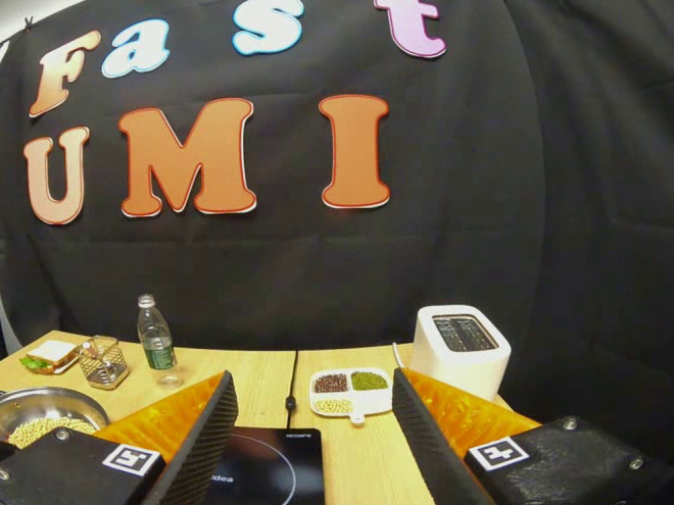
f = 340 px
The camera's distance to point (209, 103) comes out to 0.698 metres.
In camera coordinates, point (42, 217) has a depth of 0.676 metres.
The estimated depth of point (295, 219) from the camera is 0.790 metres.
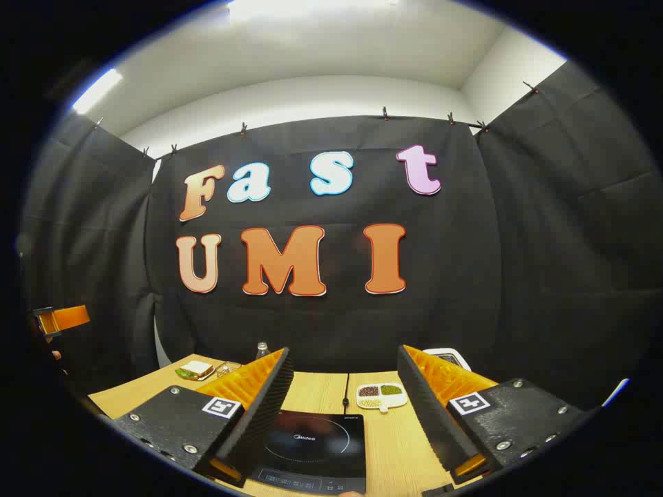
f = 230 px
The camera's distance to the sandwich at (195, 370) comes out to 0.618 metres.
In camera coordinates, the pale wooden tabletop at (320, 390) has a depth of 0.633 metres.
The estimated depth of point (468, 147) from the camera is 0.927 metres.
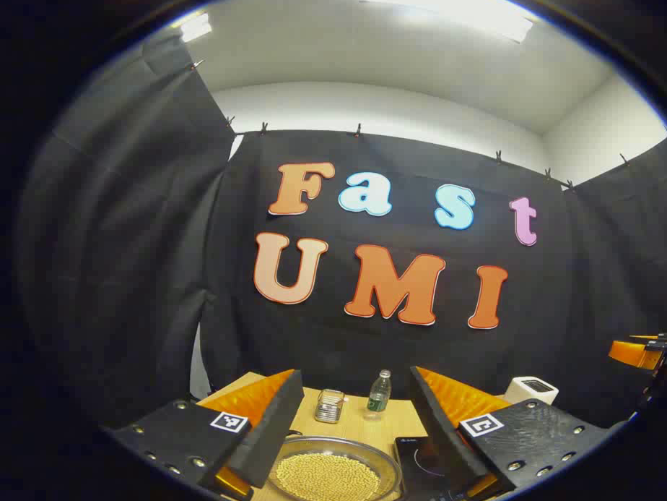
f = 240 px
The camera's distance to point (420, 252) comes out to 0.880 metres.
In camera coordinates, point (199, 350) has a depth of 0.805 metres.
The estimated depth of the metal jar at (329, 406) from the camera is 0.540 metres.
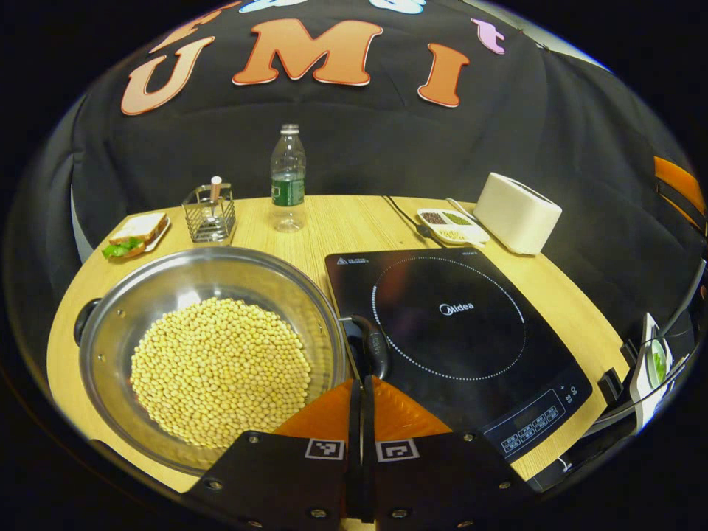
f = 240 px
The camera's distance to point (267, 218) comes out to 0.474 metres.
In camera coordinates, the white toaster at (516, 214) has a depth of 0.420 metres.
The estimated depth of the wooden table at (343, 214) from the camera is 0.517 metres.
